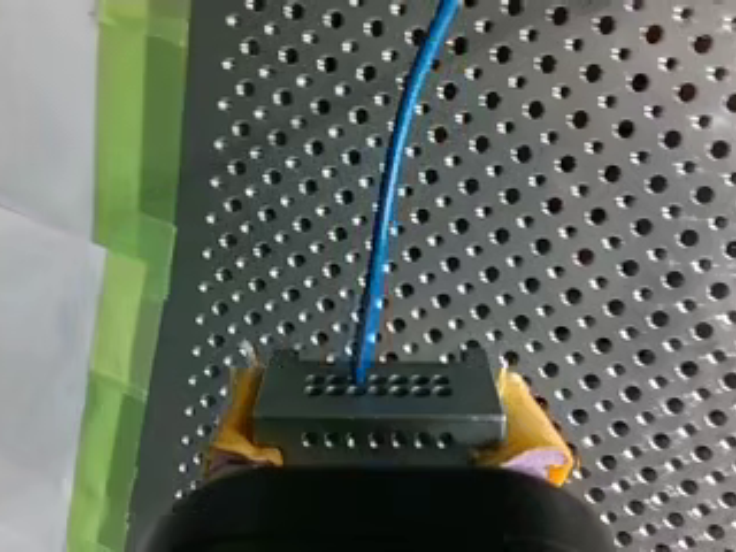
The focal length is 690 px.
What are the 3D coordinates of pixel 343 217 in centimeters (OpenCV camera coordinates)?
(-1.2, -3.0, 35.5)

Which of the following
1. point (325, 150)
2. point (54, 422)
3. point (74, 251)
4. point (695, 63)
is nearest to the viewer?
point (695, 63)

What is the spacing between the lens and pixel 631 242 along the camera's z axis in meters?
0.32

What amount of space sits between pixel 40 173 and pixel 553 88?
0.929 feet

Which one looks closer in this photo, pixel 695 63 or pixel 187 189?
pixel 695 63

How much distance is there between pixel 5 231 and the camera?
1.366ft

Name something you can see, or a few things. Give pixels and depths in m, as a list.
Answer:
- perforated counter (624, 231): 0.321 m

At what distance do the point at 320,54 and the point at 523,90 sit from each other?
0.10 metres

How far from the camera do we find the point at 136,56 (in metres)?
0.36

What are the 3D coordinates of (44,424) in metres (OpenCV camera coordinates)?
(-0.210, 0.097, 0.451)

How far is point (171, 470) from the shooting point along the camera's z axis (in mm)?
429

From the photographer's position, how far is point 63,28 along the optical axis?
1.211ft

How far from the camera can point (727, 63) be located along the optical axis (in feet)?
0.96

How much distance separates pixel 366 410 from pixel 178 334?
1.022 ft

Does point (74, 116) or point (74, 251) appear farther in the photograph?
point (74, 251)

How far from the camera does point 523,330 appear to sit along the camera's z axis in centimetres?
34.8

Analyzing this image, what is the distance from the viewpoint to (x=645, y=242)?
0.32 meters

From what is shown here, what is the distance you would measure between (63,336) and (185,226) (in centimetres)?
11.7
